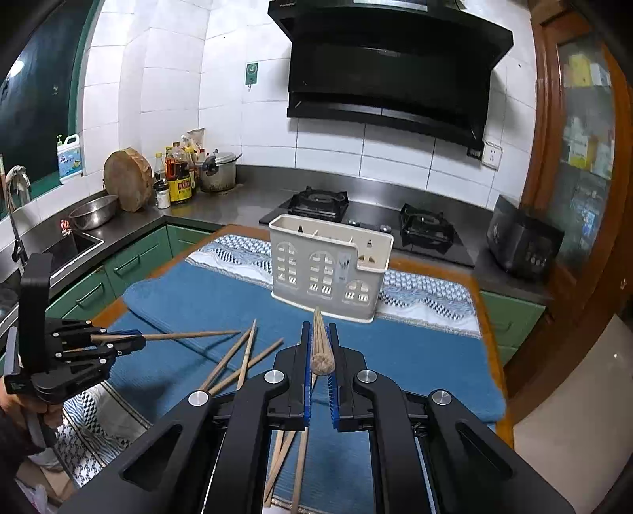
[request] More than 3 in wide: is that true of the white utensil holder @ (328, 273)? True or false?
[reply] True.
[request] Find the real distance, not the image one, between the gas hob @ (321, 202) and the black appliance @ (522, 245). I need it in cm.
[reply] 76.3 cm.
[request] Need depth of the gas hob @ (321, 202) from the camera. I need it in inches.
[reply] 36.0 in.
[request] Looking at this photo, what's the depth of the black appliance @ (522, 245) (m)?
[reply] 0.586 m.
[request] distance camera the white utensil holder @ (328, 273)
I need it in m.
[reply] 0.380 m.
